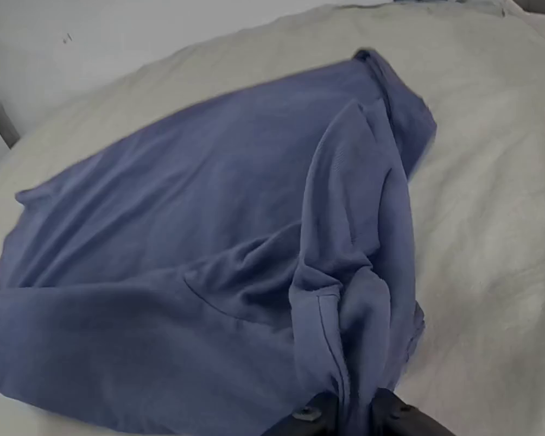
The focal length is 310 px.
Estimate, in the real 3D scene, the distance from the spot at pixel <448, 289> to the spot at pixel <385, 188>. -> 70 millimeters
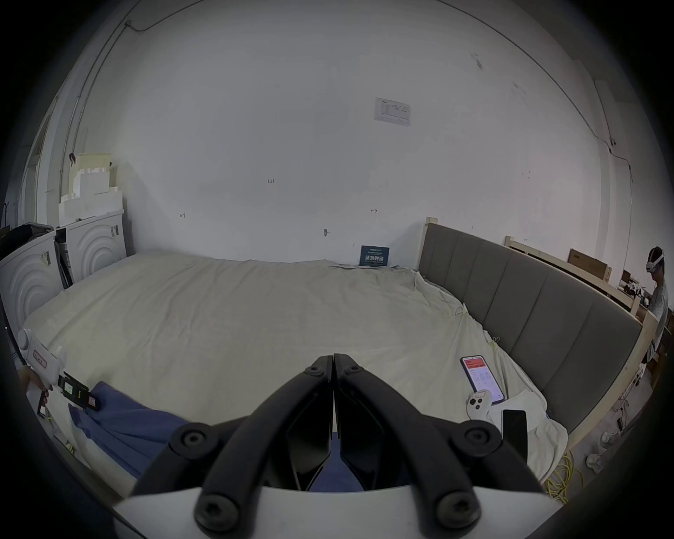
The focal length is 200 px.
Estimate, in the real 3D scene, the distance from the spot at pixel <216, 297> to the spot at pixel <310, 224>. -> 668 millimeters
